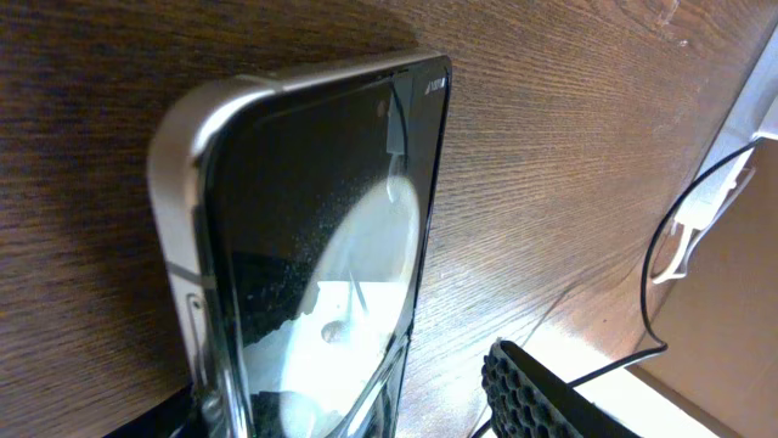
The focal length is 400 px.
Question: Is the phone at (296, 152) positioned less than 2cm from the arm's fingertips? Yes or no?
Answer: No

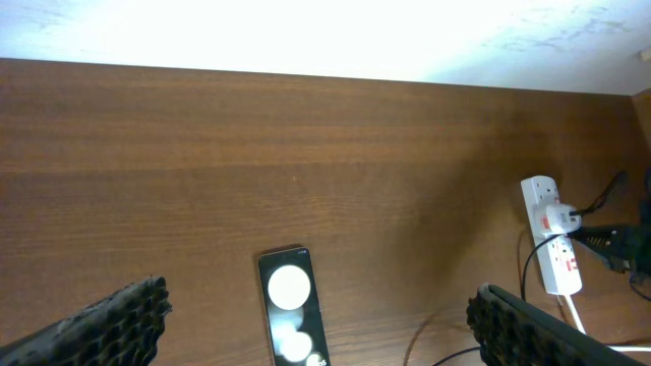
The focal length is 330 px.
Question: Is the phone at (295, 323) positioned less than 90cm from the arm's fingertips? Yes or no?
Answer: Yes

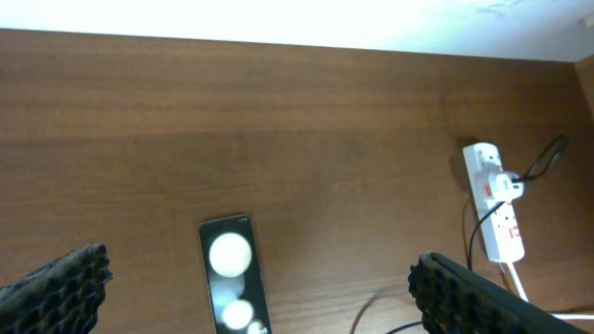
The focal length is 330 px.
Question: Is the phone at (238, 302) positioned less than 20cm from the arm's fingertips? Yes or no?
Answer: No

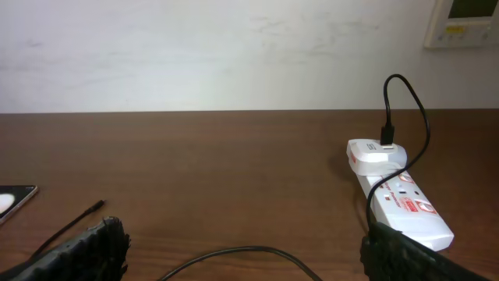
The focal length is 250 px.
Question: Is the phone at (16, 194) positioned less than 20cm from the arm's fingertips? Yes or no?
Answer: No

